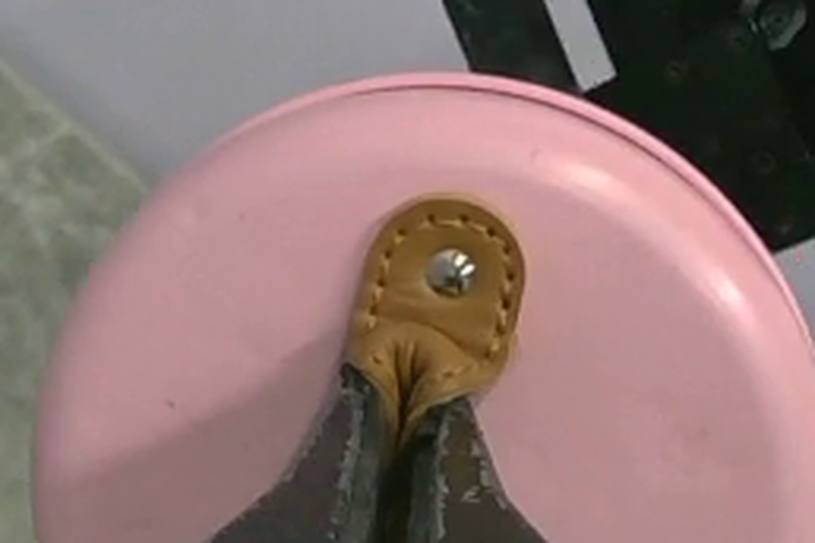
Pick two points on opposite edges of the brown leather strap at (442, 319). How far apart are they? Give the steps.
Physical size ~ 1.9 cm
Edges: (357, 301), (514, 336)
Apparent size = sqrt((514 - 357)**2 + (336 - 301)**2) = 161 px
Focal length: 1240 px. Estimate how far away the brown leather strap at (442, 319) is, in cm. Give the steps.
Depth = focal length * physical size / apparent size = 1240 * 1.9 / 161 = 14.6 cm
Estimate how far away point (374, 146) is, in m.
0.153
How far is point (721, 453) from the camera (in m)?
0.154
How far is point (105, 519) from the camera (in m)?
0.154
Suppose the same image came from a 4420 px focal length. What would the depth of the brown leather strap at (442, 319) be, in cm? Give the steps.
Depth = focal length * physical size / apparent size = 4420 * 1.9 / 161 = 52.2 cm
